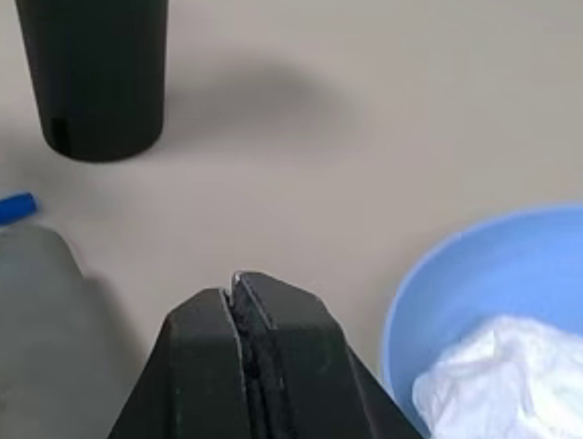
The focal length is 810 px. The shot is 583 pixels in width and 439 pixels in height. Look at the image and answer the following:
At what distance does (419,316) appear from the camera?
0.276 metres

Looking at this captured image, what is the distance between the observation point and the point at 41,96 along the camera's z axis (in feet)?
1.201

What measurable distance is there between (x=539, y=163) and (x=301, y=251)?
0.131m

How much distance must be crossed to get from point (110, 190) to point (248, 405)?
0.997ft

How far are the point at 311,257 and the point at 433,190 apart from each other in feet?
0.248

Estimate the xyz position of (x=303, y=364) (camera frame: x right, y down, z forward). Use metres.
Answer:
(0.001, 0.013, 0.072)

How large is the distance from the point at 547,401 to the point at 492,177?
176 mm

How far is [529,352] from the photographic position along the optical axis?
0.770ft

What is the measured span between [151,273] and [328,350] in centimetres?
25.0

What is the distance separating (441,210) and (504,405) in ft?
0.491

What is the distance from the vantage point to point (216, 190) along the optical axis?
366 mm

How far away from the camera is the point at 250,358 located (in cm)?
7.6

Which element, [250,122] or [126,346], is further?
[250,122]

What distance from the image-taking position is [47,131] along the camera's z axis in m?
0.378

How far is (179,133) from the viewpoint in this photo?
40.4 cm

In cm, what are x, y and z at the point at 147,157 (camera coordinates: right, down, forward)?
(-6.9, -3.0, 38.5)

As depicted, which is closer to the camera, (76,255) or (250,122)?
(76,255)

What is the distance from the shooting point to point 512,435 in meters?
0.212

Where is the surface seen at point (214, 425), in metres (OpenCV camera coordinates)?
(-0.006, 0.017, 0.066)

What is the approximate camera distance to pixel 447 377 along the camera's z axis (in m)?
0.238
